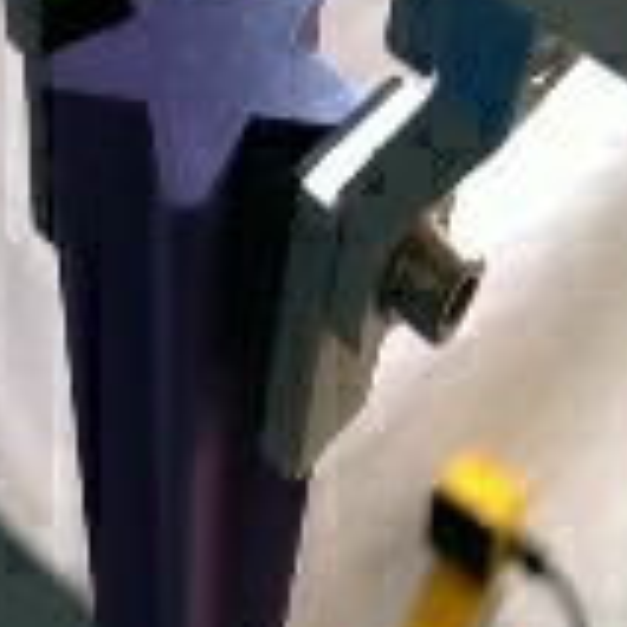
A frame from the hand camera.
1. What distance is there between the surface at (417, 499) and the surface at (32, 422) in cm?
About 31.2 centimeters
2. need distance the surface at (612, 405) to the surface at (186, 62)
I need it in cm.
About 48.9 centimeters
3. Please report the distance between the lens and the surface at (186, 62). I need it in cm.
About 13.0 centimeters
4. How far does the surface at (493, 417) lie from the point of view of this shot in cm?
About 59.8 centimeters
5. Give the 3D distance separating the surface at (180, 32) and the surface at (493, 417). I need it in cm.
About 48.8 centimeters
